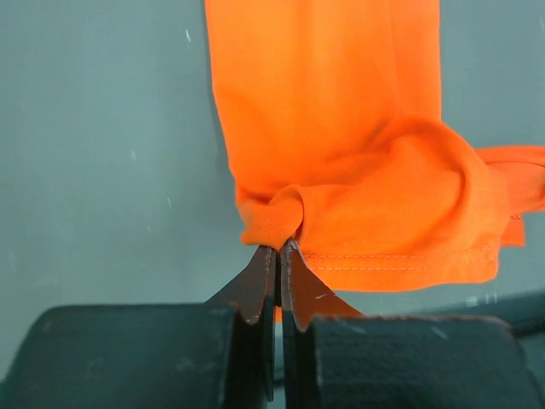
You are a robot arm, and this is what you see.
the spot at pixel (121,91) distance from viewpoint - 0.227 metres
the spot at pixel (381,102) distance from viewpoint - 0.250 metres
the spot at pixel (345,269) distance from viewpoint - 0.154 metres
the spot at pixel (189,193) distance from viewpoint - 0.238 metres
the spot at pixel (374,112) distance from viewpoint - 0.248 metres
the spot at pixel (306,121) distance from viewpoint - 0.240 metres
